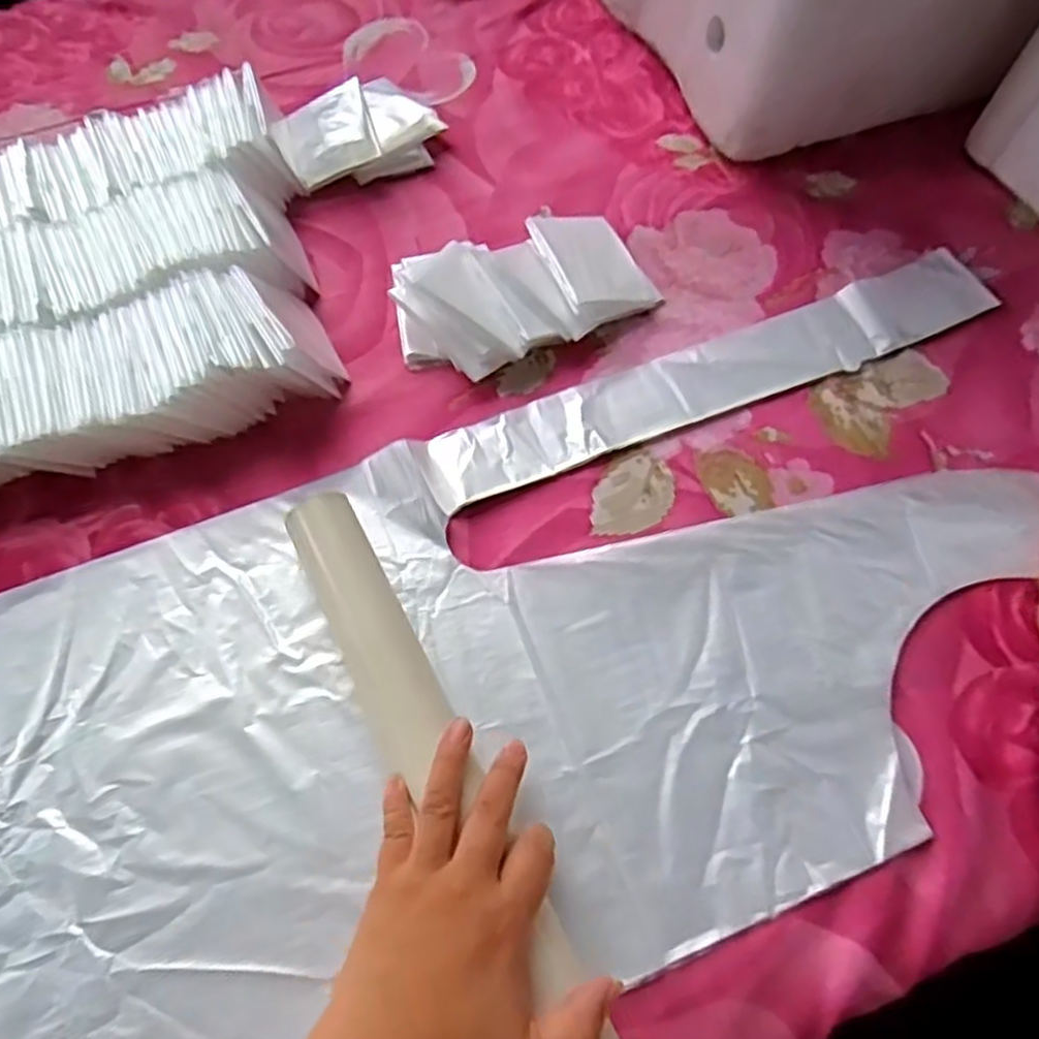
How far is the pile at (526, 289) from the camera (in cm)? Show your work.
Endpoints: (400, 337), (629, 252)
True size ≈ 16.7 cm
Size in pixels = √((629 − 400)² + (337 − 252)²) = 244 px
Focal length ≈ 780 px
Distance = focal length × true size ÷ size in pixels = 780 × 16.7 ÷ 244 = 53.4 cm
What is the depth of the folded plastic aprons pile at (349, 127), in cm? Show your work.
Endpoints: (279, 151), (436, 112)
True size ≈ 12.7 cm
Size in pixels = √((436 − 279)² + (151 − 112)²) = 162 px
Distance = focal length × true size ÷ size in pixels = 780 × 12.7 ÷ 162 = 61.1 cm
